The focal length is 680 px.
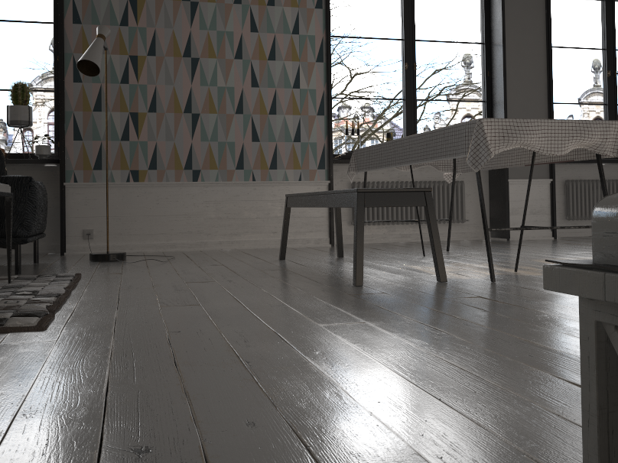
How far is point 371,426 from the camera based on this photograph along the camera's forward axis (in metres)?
1.18

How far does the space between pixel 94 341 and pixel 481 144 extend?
79.6 inches

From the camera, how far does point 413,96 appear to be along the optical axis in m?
6.56

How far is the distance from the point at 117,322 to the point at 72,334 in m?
0.23

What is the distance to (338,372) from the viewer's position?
1.57 metres

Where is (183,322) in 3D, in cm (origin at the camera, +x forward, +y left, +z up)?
(226, 41, -30)

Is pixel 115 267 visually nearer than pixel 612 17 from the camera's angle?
Yes

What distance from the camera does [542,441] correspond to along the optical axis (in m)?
1.11

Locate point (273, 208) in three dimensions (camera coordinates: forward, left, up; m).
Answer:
(6.03, 0.32, 0.20)

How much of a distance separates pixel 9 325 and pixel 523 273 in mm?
2520

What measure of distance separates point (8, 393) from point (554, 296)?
6.83 ft

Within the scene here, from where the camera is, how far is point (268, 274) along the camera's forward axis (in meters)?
3.76

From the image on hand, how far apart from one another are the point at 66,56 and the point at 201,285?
10.4ft

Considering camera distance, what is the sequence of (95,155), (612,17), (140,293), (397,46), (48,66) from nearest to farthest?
(140,293)
(95,155)
(612,17)
(48,66)
(397,46)

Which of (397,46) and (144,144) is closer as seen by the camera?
(144,144)

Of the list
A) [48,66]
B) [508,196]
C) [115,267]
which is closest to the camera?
[115,267]

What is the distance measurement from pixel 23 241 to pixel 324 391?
3058mm

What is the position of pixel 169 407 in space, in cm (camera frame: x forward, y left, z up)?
(132, 27, -34)

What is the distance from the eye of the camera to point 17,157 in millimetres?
5659

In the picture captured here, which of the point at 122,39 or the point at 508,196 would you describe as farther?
the point at 508,196

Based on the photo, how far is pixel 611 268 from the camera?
58cm

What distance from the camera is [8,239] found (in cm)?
339

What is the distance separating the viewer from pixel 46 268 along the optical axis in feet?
14.3
